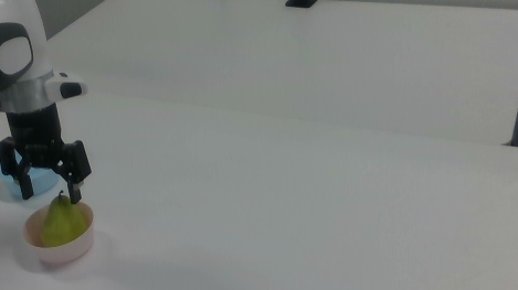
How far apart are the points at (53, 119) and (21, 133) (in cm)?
5.2
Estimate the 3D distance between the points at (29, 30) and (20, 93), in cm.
9.2
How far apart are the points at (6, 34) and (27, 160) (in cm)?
23.7
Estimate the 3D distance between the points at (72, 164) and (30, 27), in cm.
21.8
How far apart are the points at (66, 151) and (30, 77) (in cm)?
12.6
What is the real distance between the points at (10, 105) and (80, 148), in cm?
12.4
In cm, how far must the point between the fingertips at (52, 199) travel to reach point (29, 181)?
5.0
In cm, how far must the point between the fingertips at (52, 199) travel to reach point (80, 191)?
5.8
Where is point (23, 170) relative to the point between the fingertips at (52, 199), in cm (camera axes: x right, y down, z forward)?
-3.9, -4.8, -2.8
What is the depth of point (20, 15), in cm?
93.2
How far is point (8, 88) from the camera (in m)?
0.968
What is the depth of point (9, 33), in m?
0.893
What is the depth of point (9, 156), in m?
1.076
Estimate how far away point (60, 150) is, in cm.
103.2
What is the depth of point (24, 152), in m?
1.043
